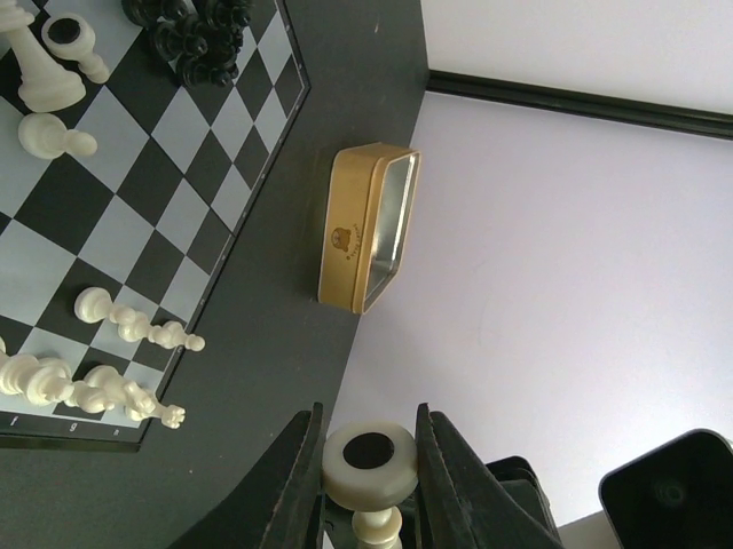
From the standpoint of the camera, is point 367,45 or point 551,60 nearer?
point 367,45

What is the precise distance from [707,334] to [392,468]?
2.708 ft

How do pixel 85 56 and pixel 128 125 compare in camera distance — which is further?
pixel 128 125

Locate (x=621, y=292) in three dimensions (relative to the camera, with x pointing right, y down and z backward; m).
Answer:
(0.423, 0.024, -0.744)

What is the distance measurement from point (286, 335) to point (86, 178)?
0.309 meters

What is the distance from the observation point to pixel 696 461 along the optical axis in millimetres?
130

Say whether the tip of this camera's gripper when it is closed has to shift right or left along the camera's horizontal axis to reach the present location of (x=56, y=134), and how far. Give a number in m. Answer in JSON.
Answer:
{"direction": "left", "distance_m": 0.107}

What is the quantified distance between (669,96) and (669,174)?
0.417ft

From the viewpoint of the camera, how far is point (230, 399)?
0.383m

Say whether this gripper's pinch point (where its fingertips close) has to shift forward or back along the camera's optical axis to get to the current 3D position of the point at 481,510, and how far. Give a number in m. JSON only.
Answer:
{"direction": "back", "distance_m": 0.039}

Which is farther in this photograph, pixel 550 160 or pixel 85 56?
pixel 550 160

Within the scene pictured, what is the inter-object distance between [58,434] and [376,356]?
62.0 centimetres

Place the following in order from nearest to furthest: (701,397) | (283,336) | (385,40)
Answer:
(283,336) < (385,40) < (701,397)

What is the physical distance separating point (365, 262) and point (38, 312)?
0.345 metres

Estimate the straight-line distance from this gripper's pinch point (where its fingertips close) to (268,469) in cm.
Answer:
3.3

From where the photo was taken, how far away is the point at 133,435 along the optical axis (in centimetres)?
24.9

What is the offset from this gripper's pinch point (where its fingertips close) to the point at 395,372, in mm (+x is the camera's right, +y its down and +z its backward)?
(47, 133, -691)

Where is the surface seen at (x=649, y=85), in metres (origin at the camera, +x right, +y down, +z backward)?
(0.456, -0.312, -0.718)

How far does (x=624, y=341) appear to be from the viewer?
0.730 meters

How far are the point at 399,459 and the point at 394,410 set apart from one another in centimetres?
71.9

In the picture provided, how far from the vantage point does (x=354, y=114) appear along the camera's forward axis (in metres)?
0.495

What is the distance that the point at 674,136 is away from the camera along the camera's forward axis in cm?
77.1

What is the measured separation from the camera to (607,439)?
0.708 meters

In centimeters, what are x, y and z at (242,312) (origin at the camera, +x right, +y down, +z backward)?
(-10.2, 2.9, -36.3)

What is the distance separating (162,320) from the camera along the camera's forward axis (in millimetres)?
248

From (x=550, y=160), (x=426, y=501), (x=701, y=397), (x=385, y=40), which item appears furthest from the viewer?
(x=550, y=160)

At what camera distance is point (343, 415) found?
31.02 inches
